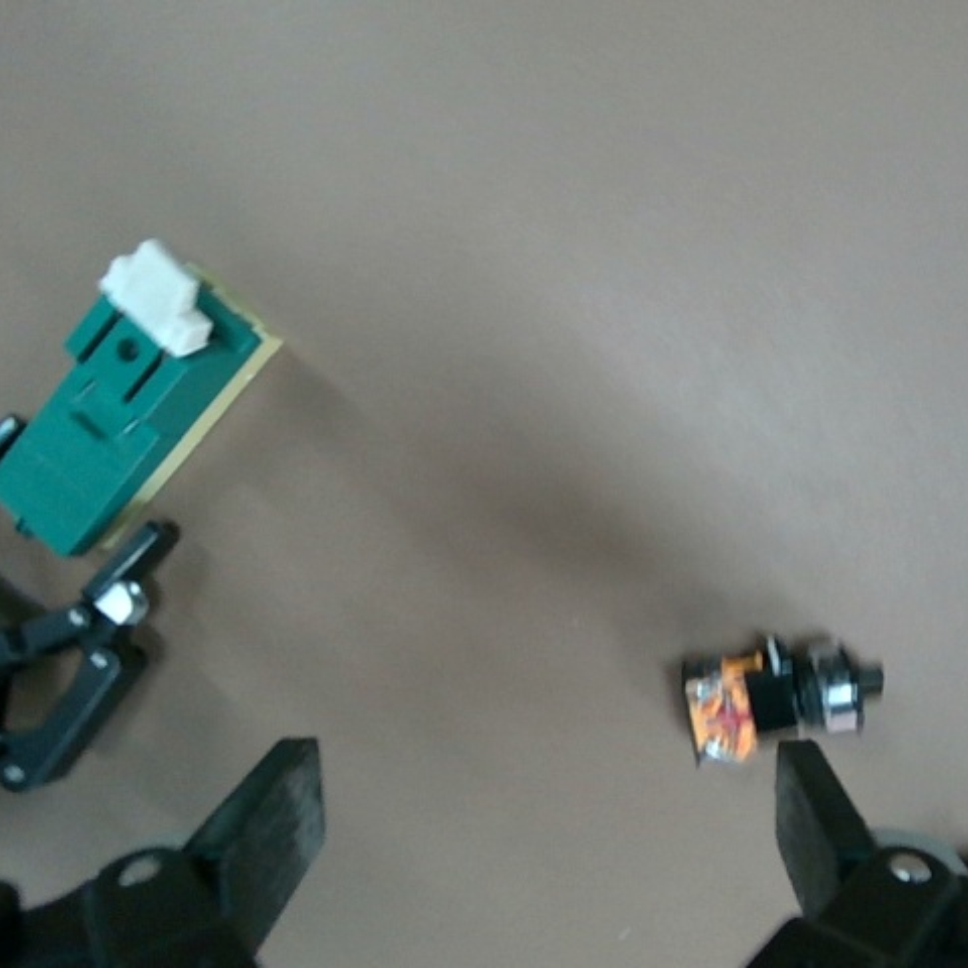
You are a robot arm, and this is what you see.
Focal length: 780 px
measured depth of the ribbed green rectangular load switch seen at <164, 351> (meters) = 0.280
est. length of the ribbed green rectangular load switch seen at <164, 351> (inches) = 4.8
